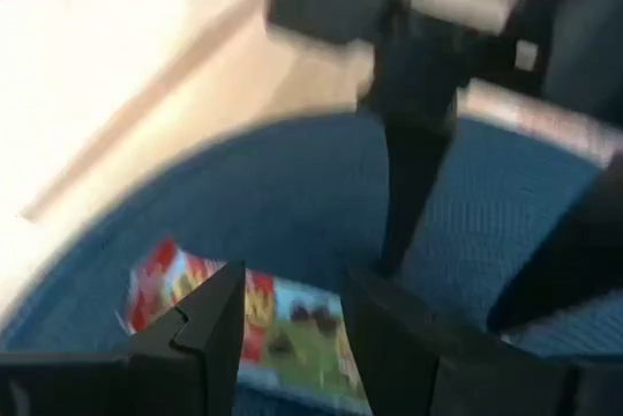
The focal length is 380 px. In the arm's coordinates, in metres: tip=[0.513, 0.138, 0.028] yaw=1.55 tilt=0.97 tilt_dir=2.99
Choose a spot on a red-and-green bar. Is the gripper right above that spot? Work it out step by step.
Red-and-green bar: at (269, 324)
Where the gripper would land: (273, 309)
Error right in the image ≈ -0.002 m
Error up in the image ≈ -0.005 m
Image right, in the arm's axes = (cos(yaw), sin(yaw)) = (cos(1.55), sin(1.55)) = (0.021, 1.000)
Image up, in the arm's axes = (-sin(yaw), cos(yaw)) = (-1.000, 0.021)
Move = error right × image right + error up × image up = -0.002 × (0.021, 1.000) + (-0.005) × (-1.000, 0.021) = (0.005, -0.002) m
Target = tip + move = (0.513, 0.138) + (0.005, -0.002) = (0.518, 0.136) m
Length of the move = √(0.005² + (-0.002)²) = 0.005 m
Lined up (within 0.02 m)? 0.005 < 0.02, so yes
